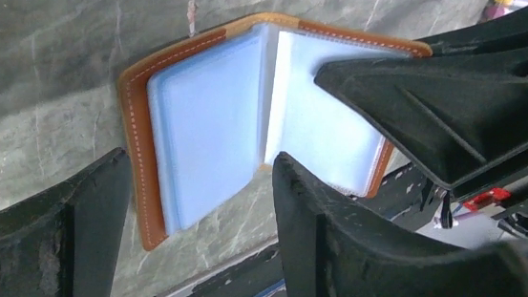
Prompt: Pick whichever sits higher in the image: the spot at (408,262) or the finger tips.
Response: The finger tips.

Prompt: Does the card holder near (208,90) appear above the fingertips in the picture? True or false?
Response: True.

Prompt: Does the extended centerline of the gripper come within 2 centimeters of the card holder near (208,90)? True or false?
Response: True.

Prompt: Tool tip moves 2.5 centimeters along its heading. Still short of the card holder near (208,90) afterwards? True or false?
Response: True.

